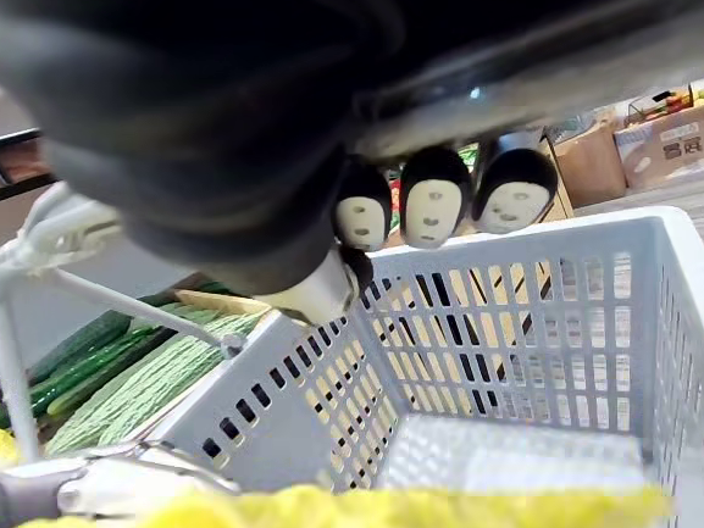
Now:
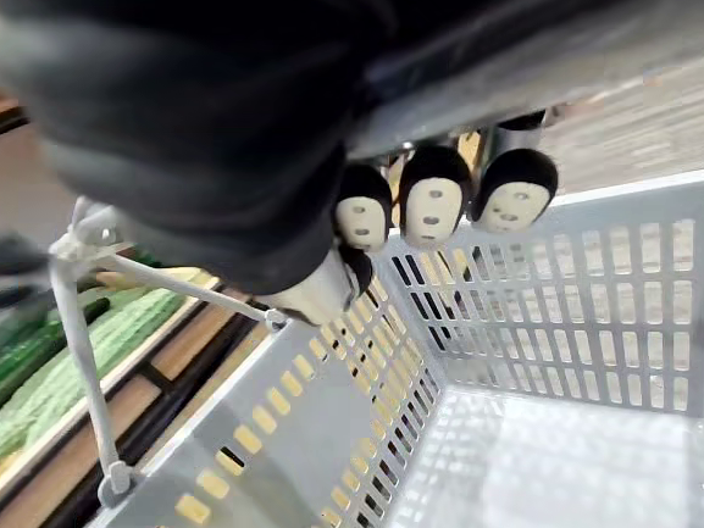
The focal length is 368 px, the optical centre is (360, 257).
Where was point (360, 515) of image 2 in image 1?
out of view
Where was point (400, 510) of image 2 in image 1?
out of view
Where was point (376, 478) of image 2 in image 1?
out of view
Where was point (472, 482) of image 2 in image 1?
out of view
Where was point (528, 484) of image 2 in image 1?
out of view
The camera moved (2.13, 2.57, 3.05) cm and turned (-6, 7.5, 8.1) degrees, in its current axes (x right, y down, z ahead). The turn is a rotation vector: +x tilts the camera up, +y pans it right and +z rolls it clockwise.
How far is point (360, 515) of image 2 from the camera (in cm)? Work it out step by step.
Match in image 1: out of view, so can't triangulate
Depth by eye ≈ 28.5 cm
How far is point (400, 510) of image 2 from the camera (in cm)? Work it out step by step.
Match in image 1: out of view, so can't triangulate
Depth by eye ≈ 30.5 cm
